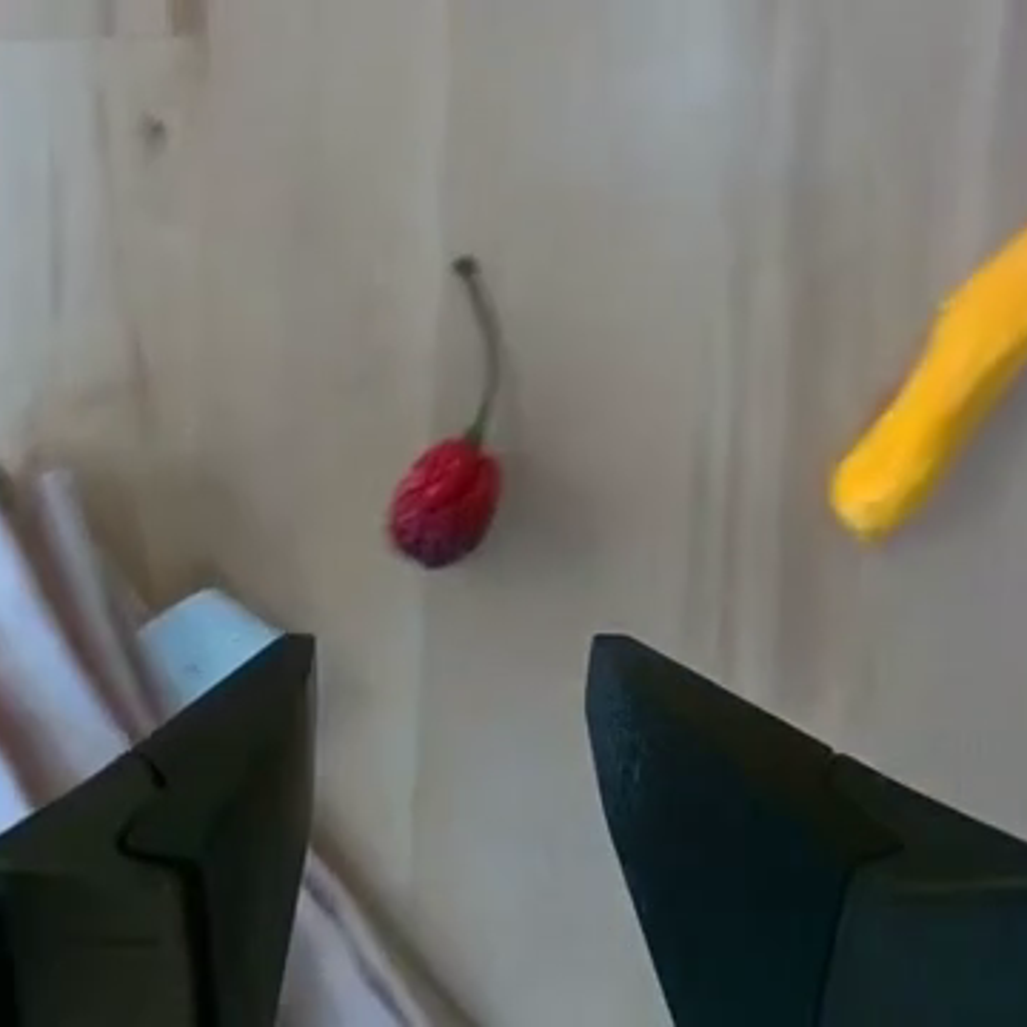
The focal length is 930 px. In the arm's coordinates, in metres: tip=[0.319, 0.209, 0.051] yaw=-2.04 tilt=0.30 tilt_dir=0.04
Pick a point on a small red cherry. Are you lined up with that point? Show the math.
Small red cherry: pixel (443, 506)
Spot straight below the gripper: (494, 597)
Error right in the picture ~ -0.008 m
Error up in the picture ~ 0.017 m
Picture right, in the arm's axes = (cos(yaw), sin(yaw)) = (cos(-2.04), sin(-2.04)) = (-0.452, -0.892)
Picture up, in the arm's axes = (-sin(yaw), cos(yaw)) = (0.892, -0.452)
Move = error right * picture right + error up * picture up = -0.008 * (-0.452, -0.892) + 0.017 * (0.892, -0.452) = (0.019, -0.001) m
Goal = tip + move = (0.319, 0.209) + (0.019, -0.001) = (0.338, 0.208) m
Distance to move = sqrt(0.019**2 + (-0.001)**2) = 0.019 m
Lined up (within 0.02 m)? 0.019 < 0.02, so yes
